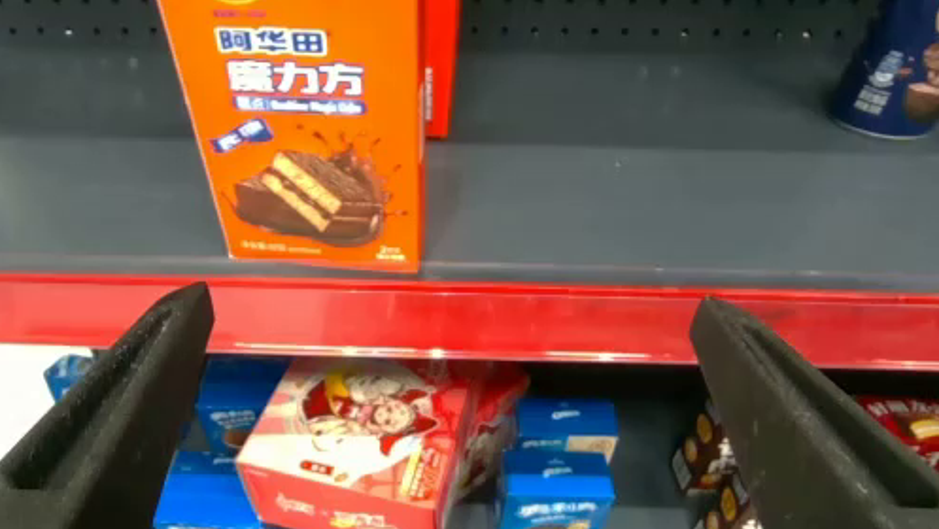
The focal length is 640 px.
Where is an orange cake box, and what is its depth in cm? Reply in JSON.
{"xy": [299, 67], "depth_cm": 24.6}
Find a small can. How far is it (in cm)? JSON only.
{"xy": [928, 38], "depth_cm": 37.4}
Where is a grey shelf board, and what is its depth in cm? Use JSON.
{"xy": [656, 169], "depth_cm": 38.4}
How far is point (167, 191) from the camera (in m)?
0.366
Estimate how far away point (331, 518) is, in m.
0.476
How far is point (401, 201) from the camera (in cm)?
28.7
